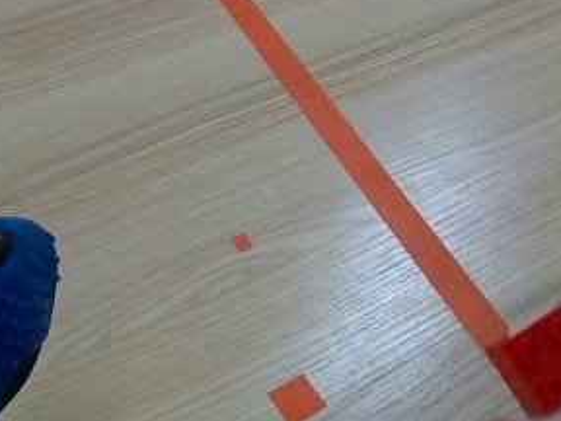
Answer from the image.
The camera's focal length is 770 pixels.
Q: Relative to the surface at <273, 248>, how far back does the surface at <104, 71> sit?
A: 7.2cm.
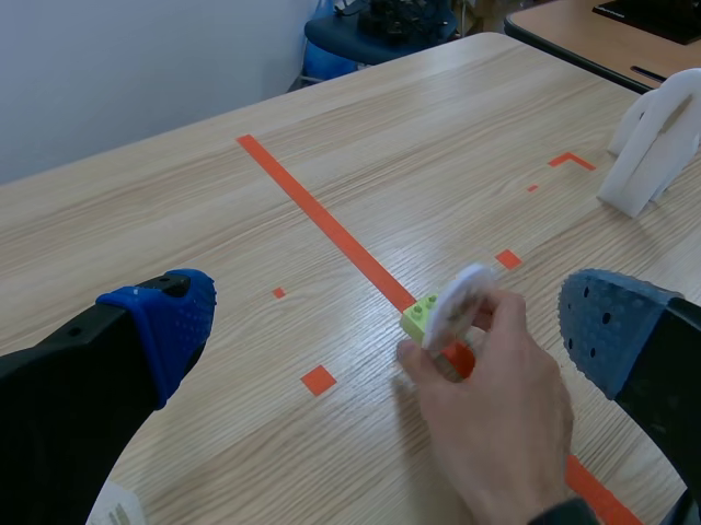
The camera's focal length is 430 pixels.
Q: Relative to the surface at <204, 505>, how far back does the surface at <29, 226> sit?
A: 15.1cm.
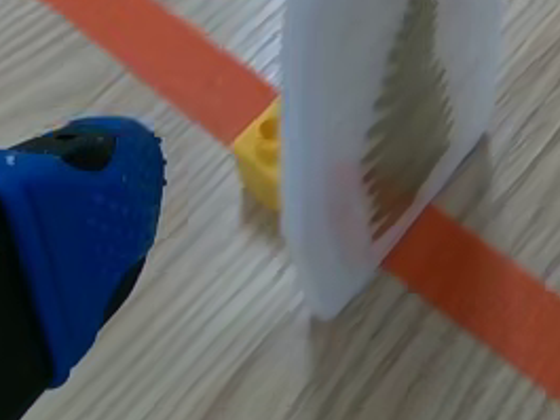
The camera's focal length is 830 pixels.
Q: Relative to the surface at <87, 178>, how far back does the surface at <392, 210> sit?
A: 7.7cm.
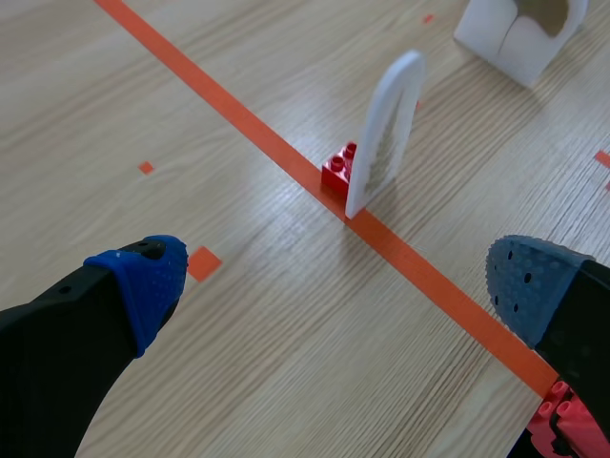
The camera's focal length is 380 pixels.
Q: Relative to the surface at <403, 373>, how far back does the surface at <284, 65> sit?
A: 10.8cm.
